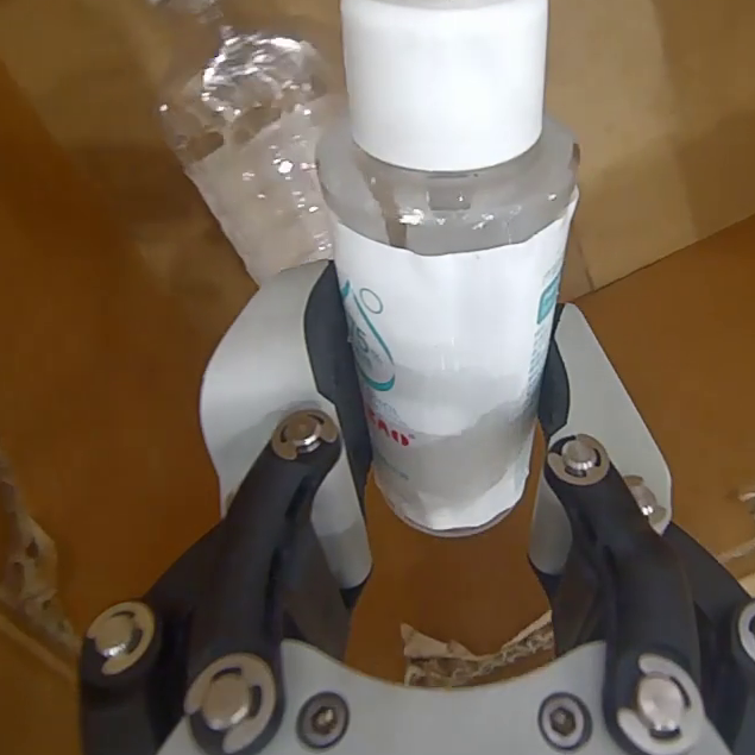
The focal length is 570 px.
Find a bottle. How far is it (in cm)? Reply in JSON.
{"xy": [246, 104], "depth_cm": 19.1}
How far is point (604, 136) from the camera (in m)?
0.257
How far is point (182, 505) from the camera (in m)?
0.189
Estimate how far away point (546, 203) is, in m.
0.086
